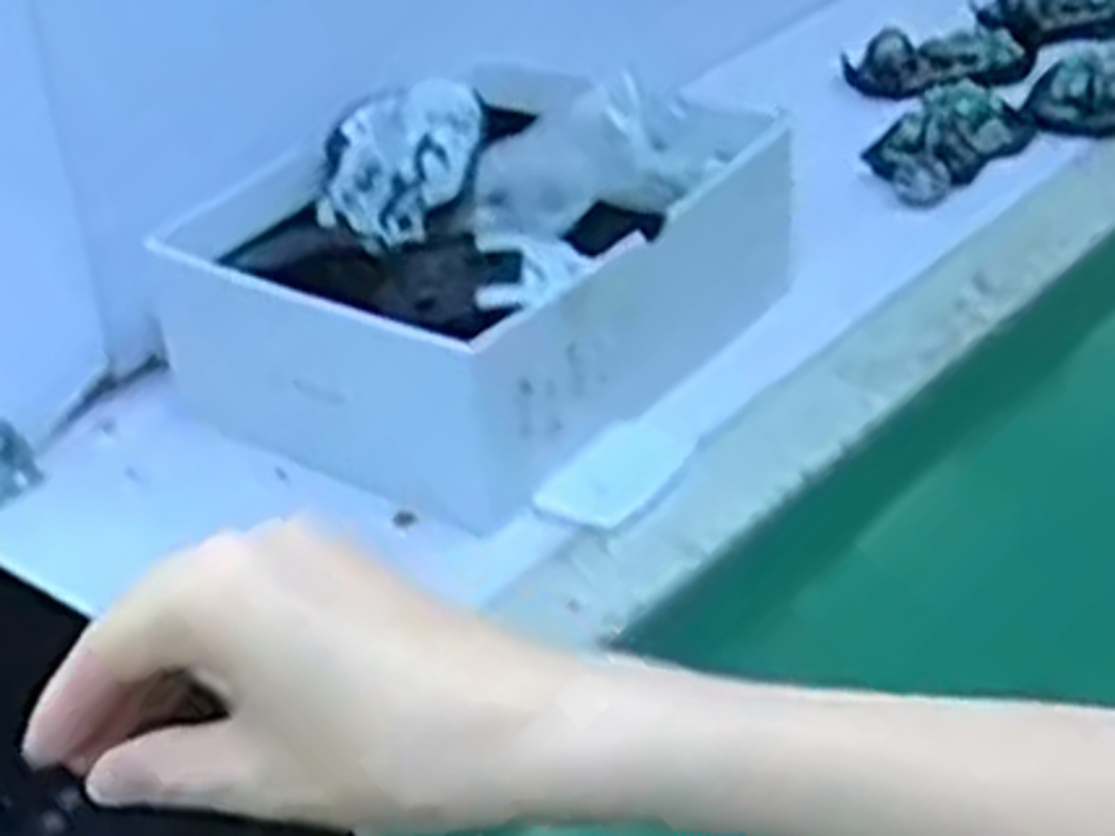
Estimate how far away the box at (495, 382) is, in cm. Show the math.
Edges: (163, 350), (790, 278)
Real span ~ 28.5 cm
Apparent span = sqrt((790 - 163)**2 + (350 - 278)**2) = 631 px
Focal length ~ 1750 px
Depth = focal length * real span / apparent span = 1750 * 28.5 / 631 = 79.0 cm
